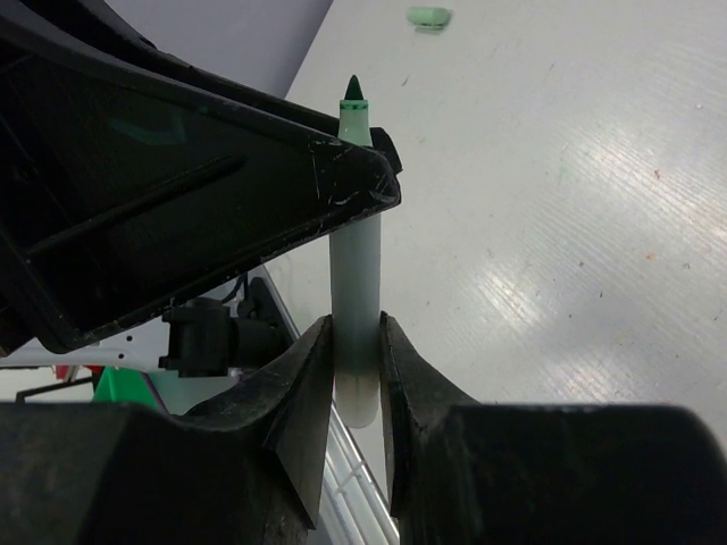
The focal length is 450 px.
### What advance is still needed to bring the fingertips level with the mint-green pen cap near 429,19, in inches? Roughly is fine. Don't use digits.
Fifteen inches.

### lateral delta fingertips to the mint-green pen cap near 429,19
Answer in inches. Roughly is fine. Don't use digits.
Right two inches.

